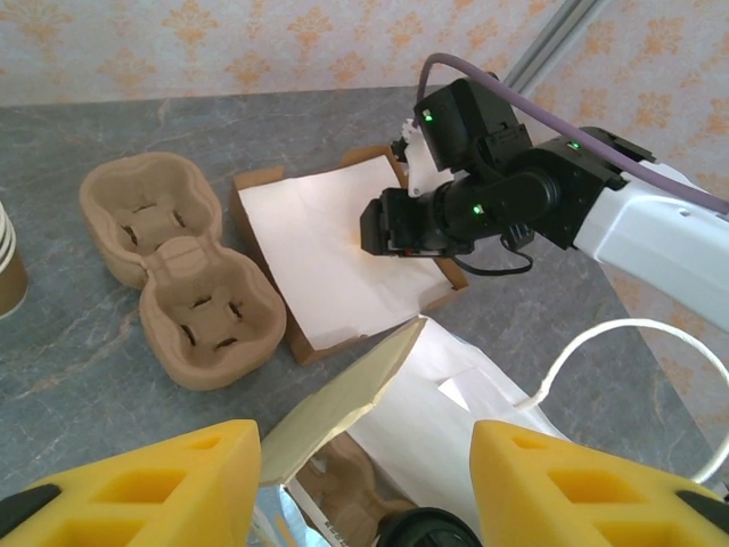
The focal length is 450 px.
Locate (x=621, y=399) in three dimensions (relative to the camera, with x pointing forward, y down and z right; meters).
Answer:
(0.595, 0.167, 0.351)

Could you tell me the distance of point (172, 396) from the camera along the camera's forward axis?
1.364 ft

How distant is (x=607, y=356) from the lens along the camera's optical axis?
61.9 cm

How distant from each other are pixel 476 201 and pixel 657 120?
0.465 m

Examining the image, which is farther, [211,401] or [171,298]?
[211,401]

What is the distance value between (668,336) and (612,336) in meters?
0.116

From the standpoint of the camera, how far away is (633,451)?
0.566 meters

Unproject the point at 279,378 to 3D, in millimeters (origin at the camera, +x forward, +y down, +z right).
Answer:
(456, 106, -81)

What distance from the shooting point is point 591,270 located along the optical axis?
682 millimetres

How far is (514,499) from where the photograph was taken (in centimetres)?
6.9

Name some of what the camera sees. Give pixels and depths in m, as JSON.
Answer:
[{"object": "cup carrier", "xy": [182, 268], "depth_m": 0.375}]

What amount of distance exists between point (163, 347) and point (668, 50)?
2.360ft

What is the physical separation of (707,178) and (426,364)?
569 mm

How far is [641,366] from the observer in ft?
2.079

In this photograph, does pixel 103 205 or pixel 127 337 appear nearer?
pixel 103 205

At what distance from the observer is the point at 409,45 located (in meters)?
0.643

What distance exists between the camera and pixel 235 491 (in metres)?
0.078

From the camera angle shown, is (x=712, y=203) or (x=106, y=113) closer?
(x=712, y=203)
